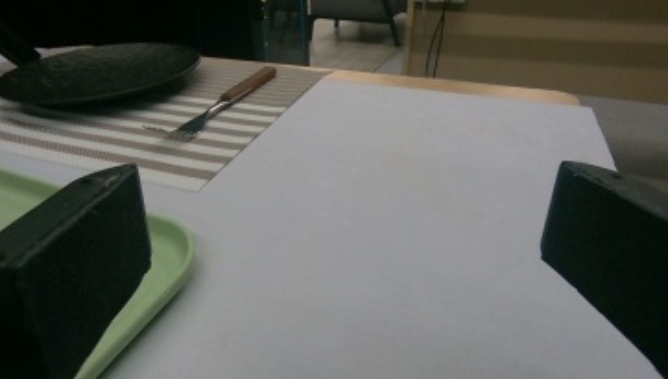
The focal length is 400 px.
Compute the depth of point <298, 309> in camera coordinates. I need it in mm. The estimated depth of point <298, 309> from the camera is 187 mm.
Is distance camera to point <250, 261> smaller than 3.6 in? No
